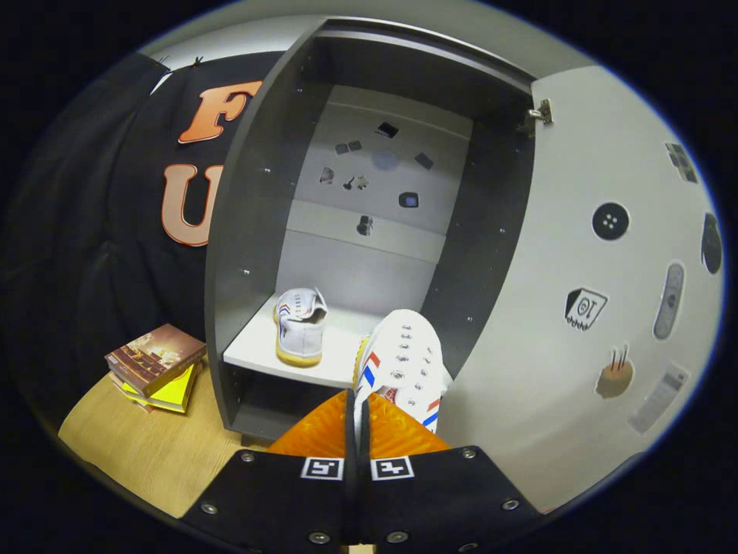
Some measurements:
[INFO] real distance the cabinet shelf at x=252, y=348 to point x=182, y=381: 33.8 centimeters.
[INFO] far object the cabinet shelf at x=252, y=348 vs point x=182, y=381: Point x=182, y=381.
[INFO] camera-to-point x=564, y=275 distance: 19.1 centimeters.
[INFO] distance from camera to point x=453, y=453: 6.3 centimeters.
[INFO] straight-line distance point x=523, y=361 to point x=191, y=420: 62.3 centimeters.
[INFO] distance from camera to point x=445, y=277: 50.6 centimeters.
[INFO] point-to-point distance point x=445, y=149–point x=445, y=277: 34.3 centimeters.
